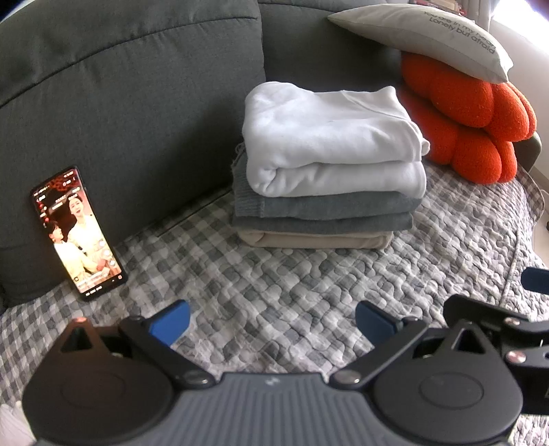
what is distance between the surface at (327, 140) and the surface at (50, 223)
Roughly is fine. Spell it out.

thirty-three centimetres

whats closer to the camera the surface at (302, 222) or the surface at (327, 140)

the surface at (327, 140)

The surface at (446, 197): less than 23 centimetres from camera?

no

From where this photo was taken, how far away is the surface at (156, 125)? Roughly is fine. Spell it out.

twenty-eight centimetres

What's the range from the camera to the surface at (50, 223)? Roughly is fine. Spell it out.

twenty-three centimetres

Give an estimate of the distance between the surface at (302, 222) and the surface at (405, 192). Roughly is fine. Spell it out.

eleven centimetres

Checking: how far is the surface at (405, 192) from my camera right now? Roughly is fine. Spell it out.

twenty-three centimetres

